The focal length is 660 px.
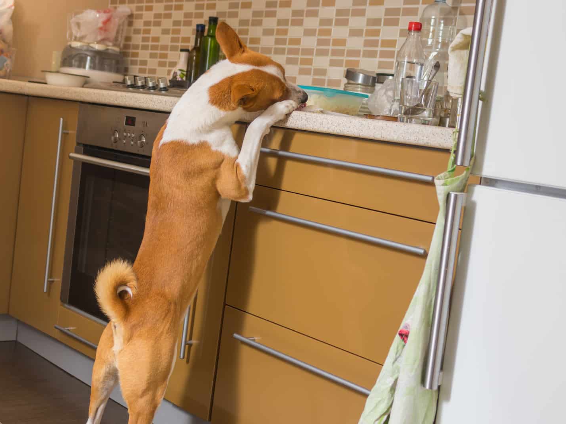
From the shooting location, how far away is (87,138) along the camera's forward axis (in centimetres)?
215

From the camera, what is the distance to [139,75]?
301cm

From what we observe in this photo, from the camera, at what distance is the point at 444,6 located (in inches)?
77.5

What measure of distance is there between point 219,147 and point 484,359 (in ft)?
2.58

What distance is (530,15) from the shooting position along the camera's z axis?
3.63ft

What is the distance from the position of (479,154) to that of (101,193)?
1324mm

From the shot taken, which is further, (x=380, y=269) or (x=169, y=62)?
(x=169, y=62)

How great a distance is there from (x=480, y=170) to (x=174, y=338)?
821mm

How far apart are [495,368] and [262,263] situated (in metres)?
0.68

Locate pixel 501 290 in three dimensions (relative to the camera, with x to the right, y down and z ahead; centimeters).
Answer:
(38, 14, 115)

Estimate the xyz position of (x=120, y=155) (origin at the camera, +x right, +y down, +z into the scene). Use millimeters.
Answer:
(-503, -174, 2043)

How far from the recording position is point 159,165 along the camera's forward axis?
1.63 m

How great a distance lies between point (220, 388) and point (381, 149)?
2.57 feet

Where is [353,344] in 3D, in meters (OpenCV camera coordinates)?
(0.16, 0.30, 1.48)

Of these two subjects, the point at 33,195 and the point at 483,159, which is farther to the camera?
the point at 33,195

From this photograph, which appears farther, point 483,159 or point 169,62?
point 169,62

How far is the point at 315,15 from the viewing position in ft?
7.79

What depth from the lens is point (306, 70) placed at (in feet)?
7.92

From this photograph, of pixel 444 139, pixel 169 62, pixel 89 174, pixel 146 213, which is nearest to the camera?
pixel 444 139

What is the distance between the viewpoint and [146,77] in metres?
2.42

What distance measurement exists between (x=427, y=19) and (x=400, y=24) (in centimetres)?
17

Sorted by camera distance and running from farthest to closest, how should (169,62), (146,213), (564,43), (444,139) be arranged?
1. (169,62)
2. (146,213)
3. (444,139)
4. (564,43)

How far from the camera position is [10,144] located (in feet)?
7.97
